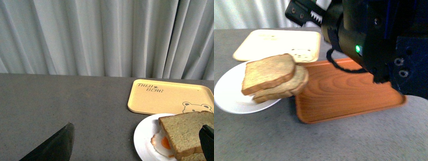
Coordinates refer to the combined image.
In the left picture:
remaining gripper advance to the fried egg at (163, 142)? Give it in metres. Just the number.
0.199
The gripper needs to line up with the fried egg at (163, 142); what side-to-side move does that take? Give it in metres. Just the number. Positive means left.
-0.094
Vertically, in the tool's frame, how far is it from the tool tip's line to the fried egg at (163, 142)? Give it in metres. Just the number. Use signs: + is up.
-0.224
